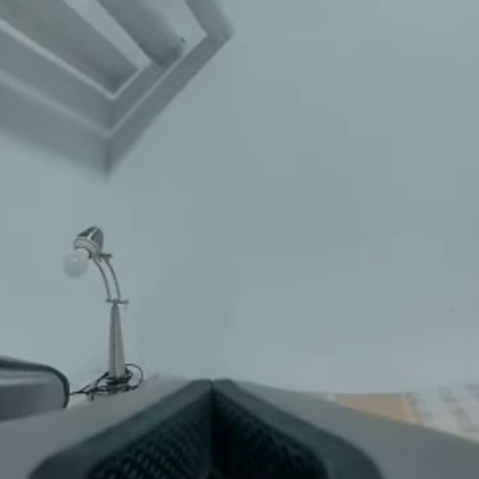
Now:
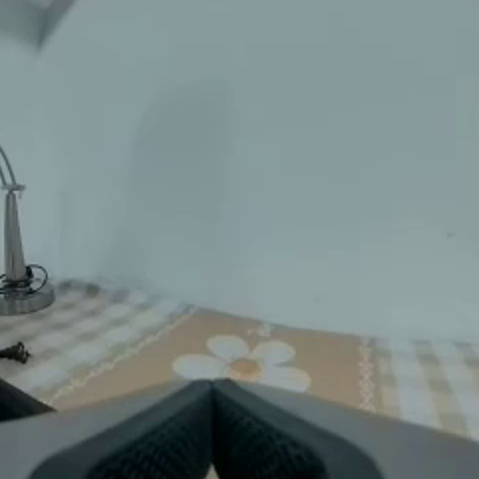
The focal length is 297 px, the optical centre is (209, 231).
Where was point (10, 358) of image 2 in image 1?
hidden
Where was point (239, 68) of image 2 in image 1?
[288, 206]
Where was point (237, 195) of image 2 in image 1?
[296, 301]
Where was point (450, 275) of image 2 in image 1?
[454, 339]
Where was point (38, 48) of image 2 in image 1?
[106, 176]
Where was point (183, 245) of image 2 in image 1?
[255, 341]
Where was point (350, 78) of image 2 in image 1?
[369, 211]
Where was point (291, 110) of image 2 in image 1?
[329, 236]
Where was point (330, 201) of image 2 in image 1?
[365, 299]
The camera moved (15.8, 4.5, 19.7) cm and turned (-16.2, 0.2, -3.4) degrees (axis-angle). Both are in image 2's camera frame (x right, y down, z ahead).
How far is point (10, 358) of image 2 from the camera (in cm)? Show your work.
In image 1: hidden, so can't triangulate
Estimated depth ≈ 34.9 cm
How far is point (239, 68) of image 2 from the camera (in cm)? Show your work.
In image 1: (288, 206)
Lens distortion: too large to triangulate
Estimated depth ≈ 52.7 cm
